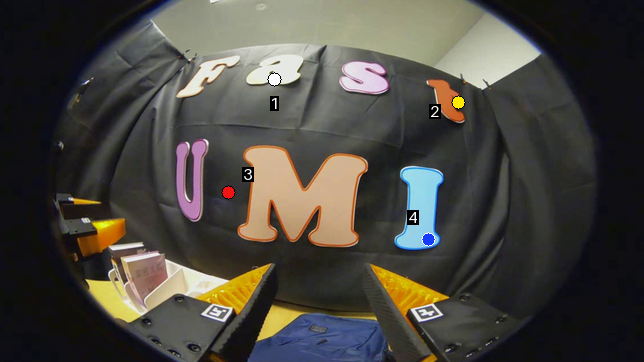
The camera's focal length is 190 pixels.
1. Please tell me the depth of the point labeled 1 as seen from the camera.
52.2cm
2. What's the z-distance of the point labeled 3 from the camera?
48.4cm
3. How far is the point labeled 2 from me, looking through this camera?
50.5cm
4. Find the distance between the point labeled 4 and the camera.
45.2cm
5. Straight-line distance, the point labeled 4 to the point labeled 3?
61.2cm
